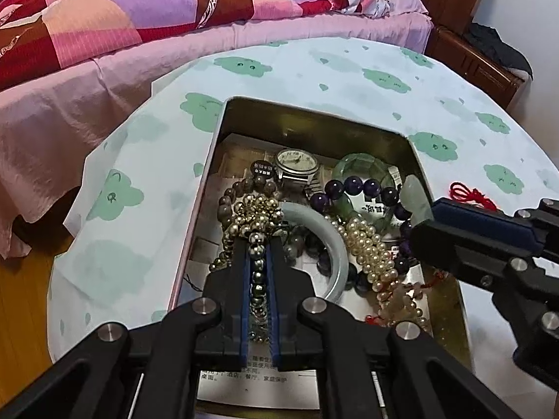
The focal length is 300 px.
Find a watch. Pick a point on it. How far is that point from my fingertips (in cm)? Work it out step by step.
Where the fingertips would meet: pixel (253, 246), depth ≈ 13.1 cm
Watch: pixel (296, 166), depth ≈ 21.6 cm
Forward = object depth − fingertip depth = 21.6 − 13.1 = 8.5 cm
Right of the fingertips ≈ 3.0 cm
Down from the fingertips ≈ -3.5 cm
Straight-line distance = √(forward² + right² + down²) = √(8.5² + 3.0² + (-3.5)²) = 9.7 cm
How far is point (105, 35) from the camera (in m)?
0.60
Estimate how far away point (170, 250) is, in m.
0.17
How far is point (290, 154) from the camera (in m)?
0.23
